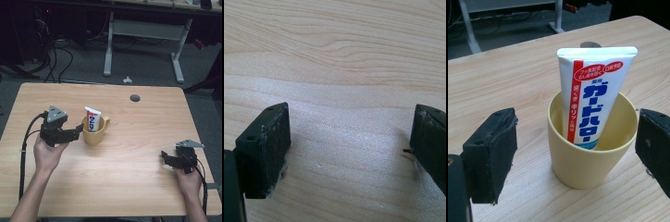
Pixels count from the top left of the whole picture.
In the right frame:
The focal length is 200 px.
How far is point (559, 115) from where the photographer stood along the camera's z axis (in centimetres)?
21.3

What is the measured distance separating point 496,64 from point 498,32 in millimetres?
1501

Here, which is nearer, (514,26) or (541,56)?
(541,56)

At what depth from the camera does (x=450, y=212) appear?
0.046 meters

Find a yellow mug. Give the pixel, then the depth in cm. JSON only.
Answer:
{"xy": [587, 165], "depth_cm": 18.1}

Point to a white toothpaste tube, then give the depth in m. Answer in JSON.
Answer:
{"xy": [592, 101], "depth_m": 0.175}

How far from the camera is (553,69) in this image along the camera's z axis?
1.278 ft

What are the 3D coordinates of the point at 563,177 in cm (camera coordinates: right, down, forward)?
(0.5, 7.6, 22.9)

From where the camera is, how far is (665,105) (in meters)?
0.346

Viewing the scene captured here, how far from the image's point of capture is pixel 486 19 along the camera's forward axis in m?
1.829

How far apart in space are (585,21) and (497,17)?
851mm

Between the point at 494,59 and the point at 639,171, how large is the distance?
0.325 metres

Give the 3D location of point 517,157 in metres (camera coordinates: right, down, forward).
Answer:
(-0.054, 0.061, 0.262)

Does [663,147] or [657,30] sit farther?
[657,30]

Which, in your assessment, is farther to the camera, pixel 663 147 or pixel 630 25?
pixel 630 25

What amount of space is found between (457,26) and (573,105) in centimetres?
194.3

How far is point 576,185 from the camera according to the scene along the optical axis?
0.231 metres

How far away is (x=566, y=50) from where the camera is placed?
150 millimetres

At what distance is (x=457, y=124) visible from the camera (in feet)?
0.949
